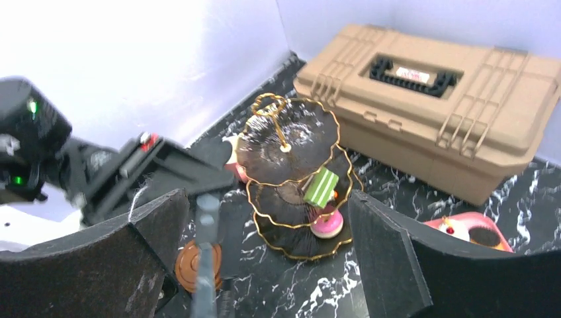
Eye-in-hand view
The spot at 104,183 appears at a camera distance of 253 mm.
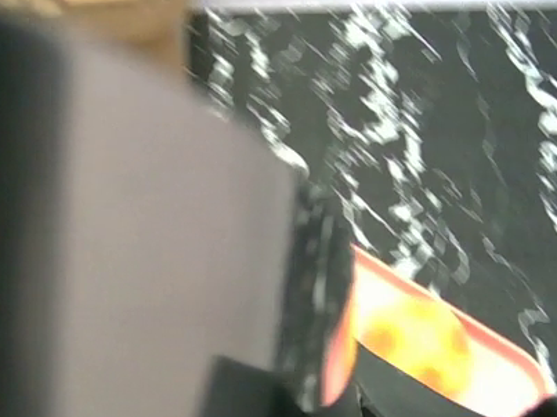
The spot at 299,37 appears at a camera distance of 563 mm.
